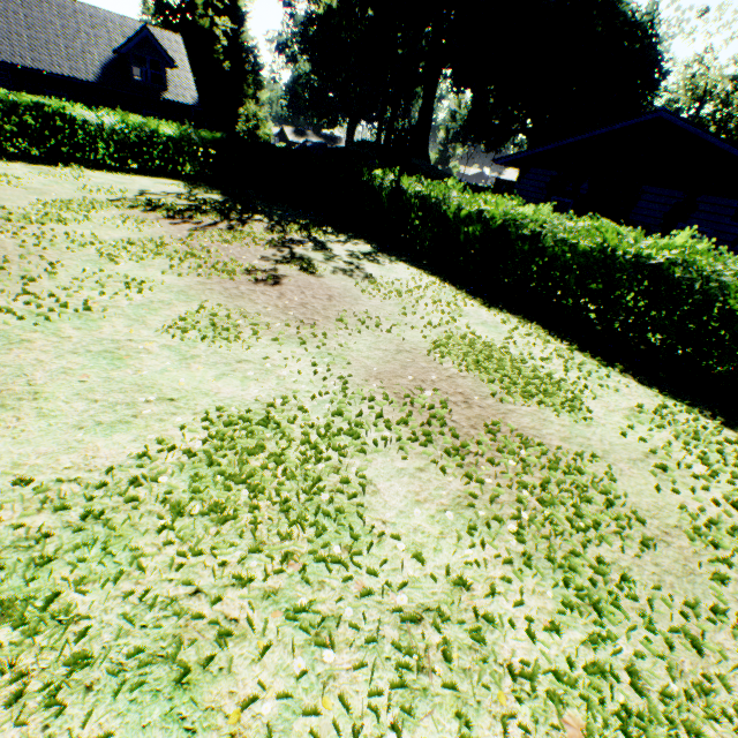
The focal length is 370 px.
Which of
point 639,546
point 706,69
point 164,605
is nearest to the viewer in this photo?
point 164,605

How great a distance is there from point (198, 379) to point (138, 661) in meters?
3.14

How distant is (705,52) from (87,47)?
208ft

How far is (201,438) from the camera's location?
385 centimetres

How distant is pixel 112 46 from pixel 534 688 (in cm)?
3653

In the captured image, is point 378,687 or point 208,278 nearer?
point 378,687

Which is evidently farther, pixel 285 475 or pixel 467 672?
pixel 285 475

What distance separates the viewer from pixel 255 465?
354cm

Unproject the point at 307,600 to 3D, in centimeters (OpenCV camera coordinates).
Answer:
(-44, 165, 264)

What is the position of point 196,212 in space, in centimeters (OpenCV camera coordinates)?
(-601, -545, 1287)

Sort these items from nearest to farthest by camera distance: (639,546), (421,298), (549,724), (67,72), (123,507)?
(549,724)
(123,507)
(639,546)
(421,298)
(67,72)

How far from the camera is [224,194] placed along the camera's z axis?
1720 cm

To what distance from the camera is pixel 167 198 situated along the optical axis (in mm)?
13414

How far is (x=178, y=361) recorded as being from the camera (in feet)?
16.7

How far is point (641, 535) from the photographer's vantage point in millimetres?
3602

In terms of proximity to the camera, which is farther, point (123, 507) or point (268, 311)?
point (268, 311)

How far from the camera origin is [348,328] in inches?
269

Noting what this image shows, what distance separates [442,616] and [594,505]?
2.26m

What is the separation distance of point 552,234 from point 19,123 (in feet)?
70.8

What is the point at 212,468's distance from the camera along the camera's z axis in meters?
3.52

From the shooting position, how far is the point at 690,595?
3.13 meters

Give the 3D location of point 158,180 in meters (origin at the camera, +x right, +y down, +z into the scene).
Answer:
(-9.82, -8.80, 17.22)

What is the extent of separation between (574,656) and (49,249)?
1044 centimetres
